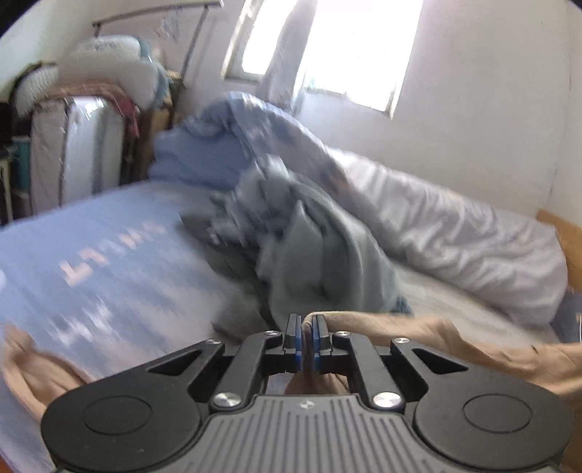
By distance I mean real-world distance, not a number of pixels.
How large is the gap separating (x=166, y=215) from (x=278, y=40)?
1059mm

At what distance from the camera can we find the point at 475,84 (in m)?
1.041

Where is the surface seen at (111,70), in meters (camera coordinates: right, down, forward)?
(-0.794, -0.751, 0.693)

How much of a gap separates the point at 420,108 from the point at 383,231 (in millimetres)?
875

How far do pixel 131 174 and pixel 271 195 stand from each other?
1119 millimetres

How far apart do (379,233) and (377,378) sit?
726mm

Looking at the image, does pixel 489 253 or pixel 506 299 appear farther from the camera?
pixel 489 253

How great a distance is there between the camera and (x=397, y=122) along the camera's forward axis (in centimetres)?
121.2

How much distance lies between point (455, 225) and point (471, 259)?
175 millimetres

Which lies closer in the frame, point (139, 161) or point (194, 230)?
point (194, 230)

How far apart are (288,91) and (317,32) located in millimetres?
401

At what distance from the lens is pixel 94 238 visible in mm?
424

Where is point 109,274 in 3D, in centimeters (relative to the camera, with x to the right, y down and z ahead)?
(-31.8, 3.2, 35.5)

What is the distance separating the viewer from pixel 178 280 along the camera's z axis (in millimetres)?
413

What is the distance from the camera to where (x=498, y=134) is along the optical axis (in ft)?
3.663

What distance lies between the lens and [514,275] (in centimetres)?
65.8

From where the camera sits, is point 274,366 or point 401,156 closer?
point 274,366

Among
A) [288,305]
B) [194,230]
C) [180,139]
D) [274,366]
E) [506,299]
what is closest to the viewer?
[274,366]

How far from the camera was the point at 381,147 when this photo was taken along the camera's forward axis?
4.174 ft

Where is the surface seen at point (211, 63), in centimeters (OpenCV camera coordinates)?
(-53.9, -108.6, 119.1)

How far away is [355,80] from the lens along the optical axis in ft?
4.087

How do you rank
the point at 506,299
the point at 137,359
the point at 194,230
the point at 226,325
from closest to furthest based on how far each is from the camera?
1. the point at 137,359
2. the point at 226,325
3. the point at 194,230
4. the point at 506,299

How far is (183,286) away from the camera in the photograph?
1.318 ft
